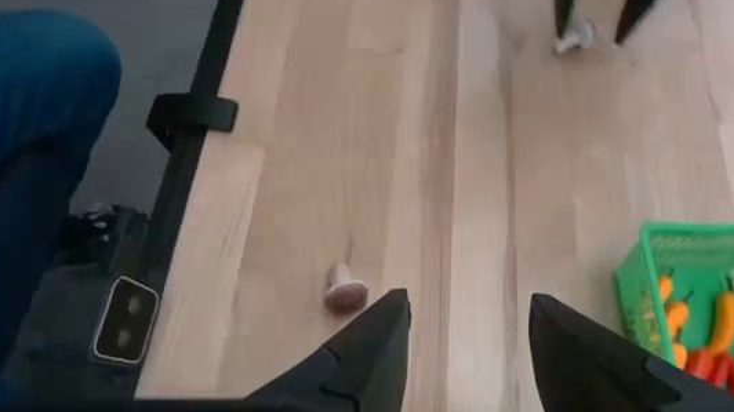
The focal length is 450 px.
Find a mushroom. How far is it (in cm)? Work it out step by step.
Pixel: (348, 290)
Opposite edges: (346, 266), (346, 312)
Span in the image = 312 - 266 = 46 px
True span ~ 3.0 cm
Depth = focal length * true span / span in the image = 450 * 3.0 / 46 = 29.3 cm
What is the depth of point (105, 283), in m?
0.228
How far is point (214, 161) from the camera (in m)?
0.315
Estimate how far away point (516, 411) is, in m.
0.283
